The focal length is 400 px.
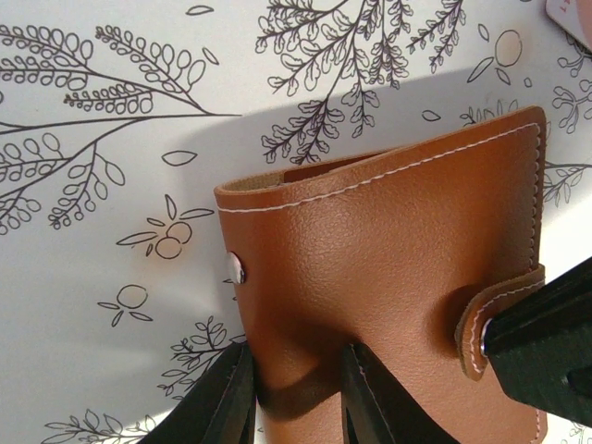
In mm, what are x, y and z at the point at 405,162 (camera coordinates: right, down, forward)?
(22, -12, 80)

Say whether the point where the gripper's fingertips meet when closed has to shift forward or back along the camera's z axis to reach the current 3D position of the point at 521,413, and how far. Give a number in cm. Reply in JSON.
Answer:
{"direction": "forward", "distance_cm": 2.6}

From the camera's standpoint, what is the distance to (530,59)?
10.5 cm

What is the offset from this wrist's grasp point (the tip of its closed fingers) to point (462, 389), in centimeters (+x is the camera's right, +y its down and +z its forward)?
(4.5, 1.1, 1.3)

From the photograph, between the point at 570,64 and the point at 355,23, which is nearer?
the point at 355,23

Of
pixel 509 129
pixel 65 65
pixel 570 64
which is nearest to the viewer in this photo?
pixel 65 65

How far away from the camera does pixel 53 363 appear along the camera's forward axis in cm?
8.1

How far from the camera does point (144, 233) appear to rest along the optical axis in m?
0.081

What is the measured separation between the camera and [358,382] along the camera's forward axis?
75mm

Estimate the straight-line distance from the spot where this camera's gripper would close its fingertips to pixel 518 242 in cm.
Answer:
6.3

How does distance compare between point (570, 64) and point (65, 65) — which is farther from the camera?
point (570, 64)

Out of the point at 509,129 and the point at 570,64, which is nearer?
the point at 509,129

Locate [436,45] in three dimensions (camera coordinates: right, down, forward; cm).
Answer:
(3.3, -4.1, 9.3)

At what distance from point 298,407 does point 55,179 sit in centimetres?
6.9

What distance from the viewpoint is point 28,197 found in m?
0.071

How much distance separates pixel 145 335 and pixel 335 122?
6.3cm

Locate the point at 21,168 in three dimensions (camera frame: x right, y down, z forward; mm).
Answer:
(-49, -9, 70)

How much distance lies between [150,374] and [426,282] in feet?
0.218

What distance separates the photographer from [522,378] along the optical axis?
9.2 centimetres

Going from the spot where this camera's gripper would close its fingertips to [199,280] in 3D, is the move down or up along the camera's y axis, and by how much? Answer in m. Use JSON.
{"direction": "up", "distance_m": 0.021}

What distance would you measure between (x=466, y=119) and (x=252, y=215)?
6.5 centimetres

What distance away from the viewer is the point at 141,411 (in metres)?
0.091

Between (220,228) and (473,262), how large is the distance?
60 millimetres

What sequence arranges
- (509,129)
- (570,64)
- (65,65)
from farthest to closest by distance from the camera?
(570,64)
(509,129)
(65,65)

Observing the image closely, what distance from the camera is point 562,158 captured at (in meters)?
0.119

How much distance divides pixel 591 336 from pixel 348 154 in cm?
6.1

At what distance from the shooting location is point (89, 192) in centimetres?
7.5
